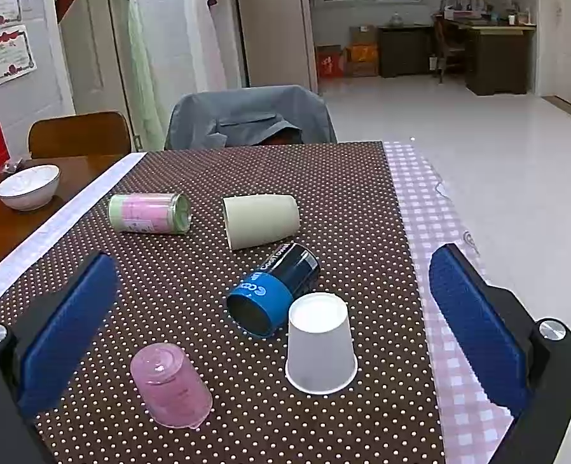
- the surface at (210, 321) distance from viewpoint (centimeters): 46.9
- d(the surface at (170, 14), the surface at (247, 140)) (centimeters): 162.4
- camera-to-surface at (91, 309) distance (centimeters): 9.9
- the surface at (247, 140) depth (centimeters): 113.7
- the surface at (556, 191) z-depth (centimeters): 186.1
- more remote of the surface at (170, 14) and the surface at (114, 402): surface at (170, 14)
